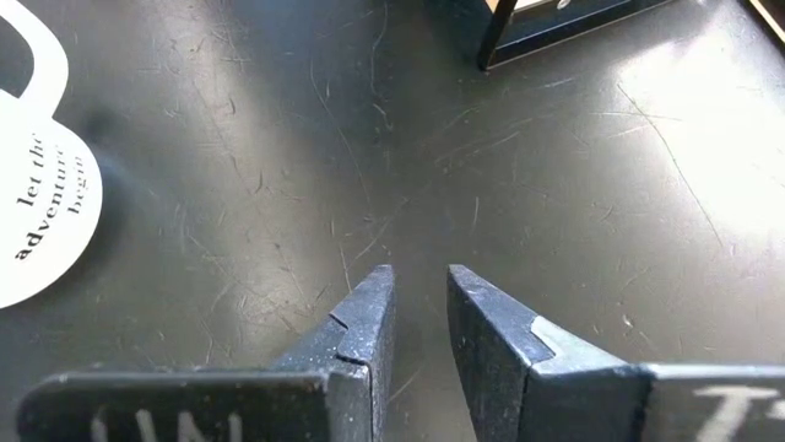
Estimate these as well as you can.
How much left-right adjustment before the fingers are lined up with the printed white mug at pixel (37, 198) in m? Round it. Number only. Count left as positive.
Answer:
+0.15
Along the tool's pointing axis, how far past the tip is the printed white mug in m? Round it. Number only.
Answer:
0.06
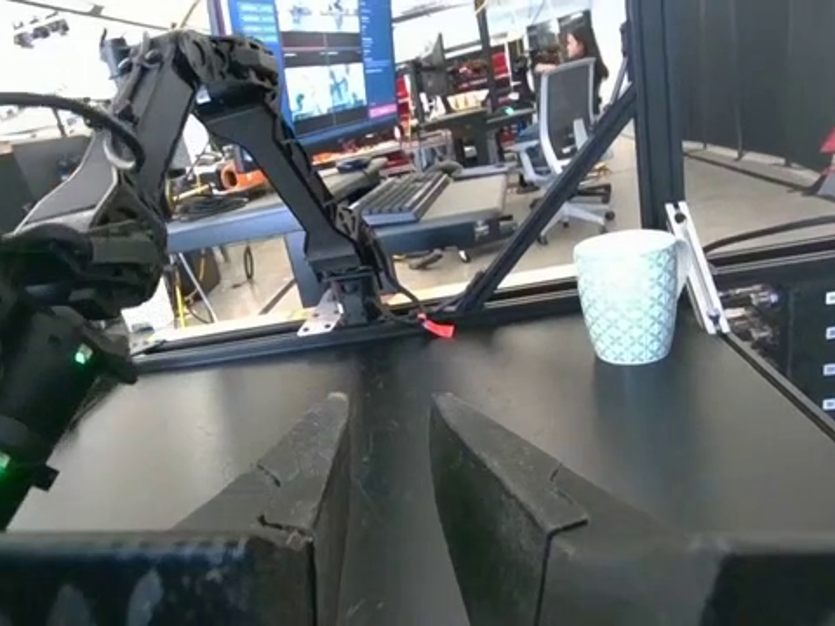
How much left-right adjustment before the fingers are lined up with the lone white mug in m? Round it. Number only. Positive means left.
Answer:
-0.24
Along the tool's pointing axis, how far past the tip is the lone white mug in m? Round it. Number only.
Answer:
0.36
